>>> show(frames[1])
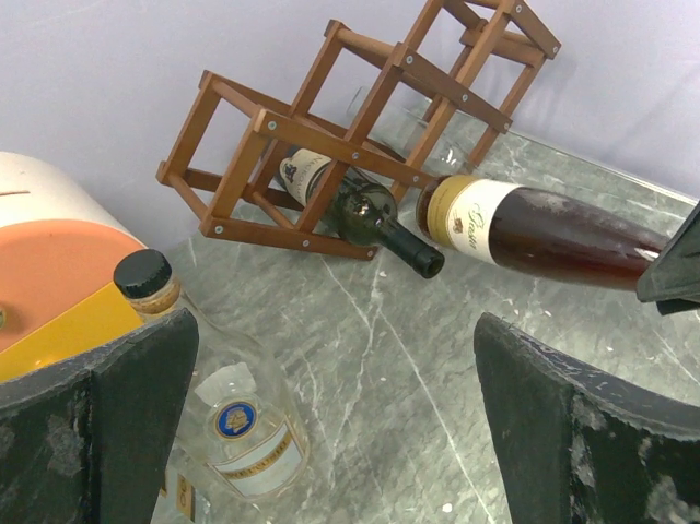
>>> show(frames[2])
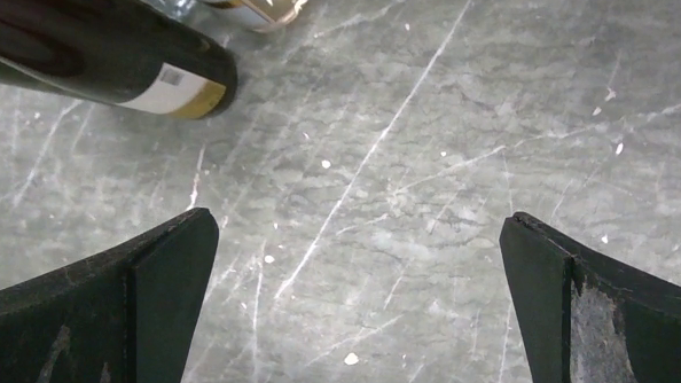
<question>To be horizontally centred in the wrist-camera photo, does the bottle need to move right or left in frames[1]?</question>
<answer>Left</answer>
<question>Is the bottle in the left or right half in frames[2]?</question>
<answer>Left</answer>
